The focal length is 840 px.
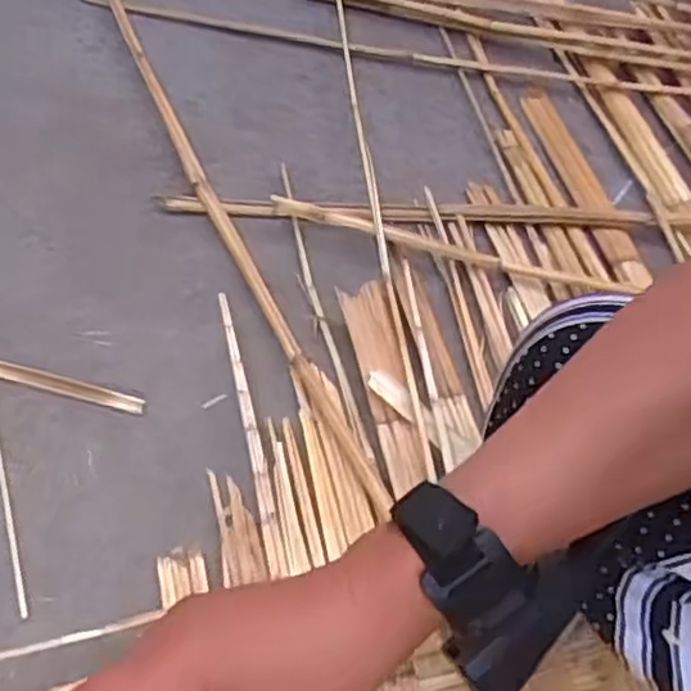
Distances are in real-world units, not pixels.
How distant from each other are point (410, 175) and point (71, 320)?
0.874 ft

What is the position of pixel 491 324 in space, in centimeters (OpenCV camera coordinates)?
(10.1, -1.6, 58.4)

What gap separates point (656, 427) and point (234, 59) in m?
0.496

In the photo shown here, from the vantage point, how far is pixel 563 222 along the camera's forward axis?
60.4cm

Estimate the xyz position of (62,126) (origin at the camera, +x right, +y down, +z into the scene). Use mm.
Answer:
(-222, -172, 652)

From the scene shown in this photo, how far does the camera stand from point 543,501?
341 mm

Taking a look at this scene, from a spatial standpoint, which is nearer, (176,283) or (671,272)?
(671,272)

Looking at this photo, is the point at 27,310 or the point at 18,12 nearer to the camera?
the point at 27,310

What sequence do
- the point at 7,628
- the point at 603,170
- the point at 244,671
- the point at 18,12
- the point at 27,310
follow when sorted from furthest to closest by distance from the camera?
the point at 18,12 > the point at 603,170 > the point at 27,310 > the point at 7,628 > the point at 244,671

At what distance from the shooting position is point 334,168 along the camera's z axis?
62.7 cm

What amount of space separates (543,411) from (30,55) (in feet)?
1.823

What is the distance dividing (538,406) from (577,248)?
0.890 feet

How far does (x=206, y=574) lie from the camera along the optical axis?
0.478 metres

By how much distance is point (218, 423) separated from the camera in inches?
20.56

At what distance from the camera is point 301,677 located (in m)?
0.320

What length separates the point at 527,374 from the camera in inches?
16.44

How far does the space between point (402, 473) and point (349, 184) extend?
232 mm

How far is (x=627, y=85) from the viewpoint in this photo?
2.219ft

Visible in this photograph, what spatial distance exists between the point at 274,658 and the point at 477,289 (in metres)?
0.327

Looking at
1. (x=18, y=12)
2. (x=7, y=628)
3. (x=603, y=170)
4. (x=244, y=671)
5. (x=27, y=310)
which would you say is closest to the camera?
(x=244, y=671)

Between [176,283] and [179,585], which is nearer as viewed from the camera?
[179,585]

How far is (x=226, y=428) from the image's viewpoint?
520mm

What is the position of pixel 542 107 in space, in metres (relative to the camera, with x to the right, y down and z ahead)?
(0.164, -0.198, 0.686)
